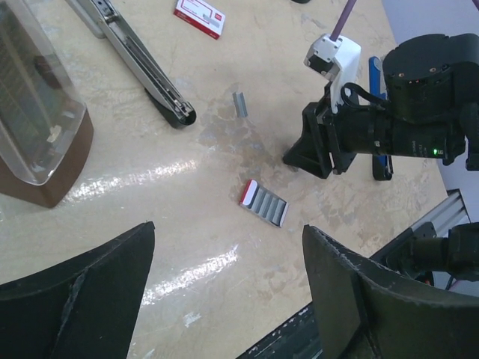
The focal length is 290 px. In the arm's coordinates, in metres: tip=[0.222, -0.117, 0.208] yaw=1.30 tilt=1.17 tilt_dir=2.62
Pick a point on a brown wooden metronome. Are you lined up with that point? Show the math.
Brown wooden metronome: pixel (46, 123)
Where the gripper would land, going straight down: (140, 244)
Gap right in the image ≈ -0.093 m
Gap up in the image ≈ 0.074 m
Image right, in the arm's axes = (cos(yaw), sin(yaw)) = (cos(1.30), sin(1.30)) = (0.267, 0.964)
Image up, in the arm's axes = (-sin(yaw), cos(yaw)) = (-0.964, 0.267)
Move = gap right × image right + gap up × image up = -0.093 × (0.267, 0.964) + 0.074 × (-0.964, 0.267) = (-0.096, -0.070) m
Target = tip + move = (0.222, -0.117) + (-0.096, -0.070) = (0.126, -0.187) m
Distance to move = √((-0.096)² + (-0.070)²) = 0.119 m
Lined up (within 0.02 m)? 0.119 ≥ 0.02, so no
